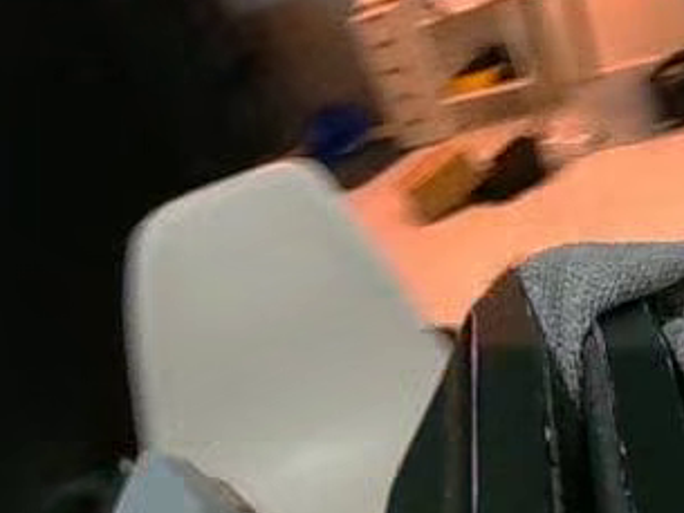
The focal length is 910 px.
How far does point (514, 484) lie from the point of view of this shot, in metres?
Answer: 0.070 metres
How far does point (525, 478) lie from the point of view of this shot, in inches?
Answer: 2.8 inches
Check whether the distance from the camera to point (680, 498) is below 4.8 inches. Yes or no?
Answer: yes
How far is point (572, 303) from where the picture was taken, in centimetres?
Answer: 9.2 centimetres
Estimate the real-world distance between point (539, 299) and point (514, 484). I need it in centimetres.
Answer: 2.8 centimetres
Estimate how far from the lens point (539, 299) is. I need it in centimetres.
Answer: 9.4 centimetres
